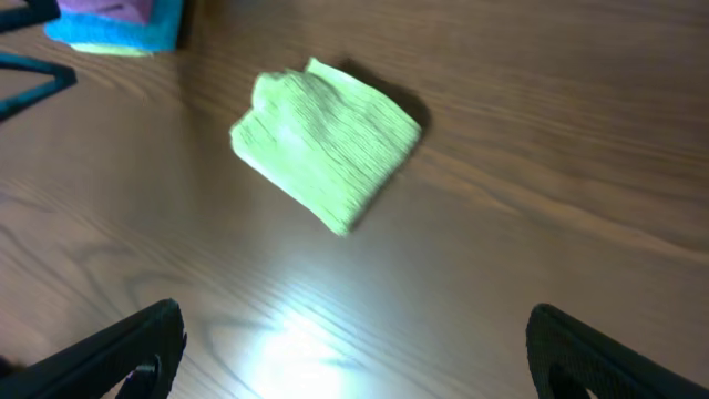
* **measured depth of the spot at 141,259 (inches):** 17
* **the spot at 421,123 depth (from camera) (inches):** 14
* **measured distance the spot at 208,224 to the spot at 421,123 (inches):** 10
